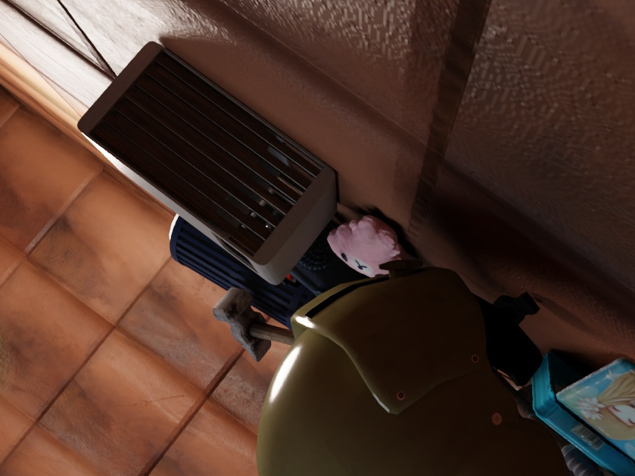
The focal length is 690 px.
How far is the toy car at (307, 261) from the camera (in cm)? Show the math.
Edge pixels: (326, 233), (292, 279)
Actual span ~ 7.2 cm
Span in pixels = sqrt((326 - 292)**2 + (279 - 233)**2) = 57 px
Distance = focal length * actual span / span in pixels = 690 * 7.2 / 57 = 87.2 cm
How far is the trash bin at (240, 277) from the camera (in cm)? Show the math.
Edge pixels: (169, 232), (299, 308)
Actual span ~ 22.0 cm
Span in pixels = sqrt((299 - 169)**2 + (308 - 232)**2) = 151 px
Distance = focal length * actual span / span in pixels = 690 * 22.0 / 151 = 100.5 cm
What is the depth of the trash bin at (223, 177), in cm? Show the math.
Edge pixels: (112, 81), (318, 237)
Actual span ~ 26.5 cm
Span in pixels = sqrt((318 - 112)**2 + (237 - 81)**2) = 258 px
Distance = focal length * actual span / span in pixels = 690 * 26.5 / 258 = 70.9 cm
